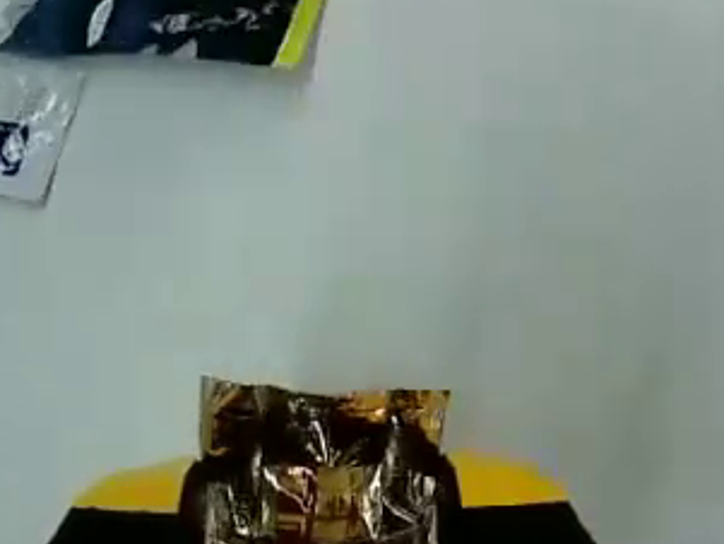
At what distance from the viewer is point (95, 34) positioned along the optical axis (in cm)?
17.8

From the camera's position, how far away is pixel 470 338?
179 mm

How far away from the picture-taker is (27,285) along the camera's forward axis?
0.563 ft

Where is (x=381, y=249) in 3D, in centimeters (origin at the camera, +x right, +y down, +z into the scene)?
(0.7, -0.8, 18.1)

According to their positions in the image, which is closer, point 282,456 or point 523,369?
point 282,456

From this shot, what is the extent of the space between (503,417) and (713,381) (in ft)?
0.34

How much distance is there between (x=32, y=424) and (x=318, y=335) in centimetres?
12.2

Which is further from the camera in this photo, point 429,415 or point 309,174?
point 309,174

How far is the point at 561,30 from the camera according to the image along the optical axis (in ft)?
0.64

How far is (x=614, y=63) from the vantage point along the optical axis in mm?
196

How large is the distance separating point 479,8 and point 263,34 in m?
0.09

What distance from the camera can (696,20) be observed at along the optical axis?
20.3 centimetres

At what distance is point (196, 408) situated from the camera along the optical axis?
0.17 meters

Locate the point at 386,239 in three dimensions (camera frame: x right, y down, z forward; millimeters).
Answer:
(9, -11, 181)

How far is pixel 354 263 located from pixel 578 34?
5.68 inches

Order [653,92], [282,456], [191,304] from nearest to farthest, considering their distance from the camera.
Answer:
[282,456] → [191,304] → [653,92]

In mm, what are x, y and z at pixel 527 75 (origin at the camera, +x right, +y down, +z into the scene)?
(70, -79, 192)

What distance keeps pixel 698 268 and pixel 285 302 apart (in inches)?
6.90

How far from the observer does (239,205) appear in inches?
7.08

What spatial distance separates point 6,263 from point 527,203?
21.1cm

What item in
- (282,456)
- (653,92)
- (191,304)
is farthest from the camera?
(653,92)

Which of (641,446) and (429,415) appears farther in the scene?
(641,446)

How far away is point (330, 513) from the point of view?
0.347 ft
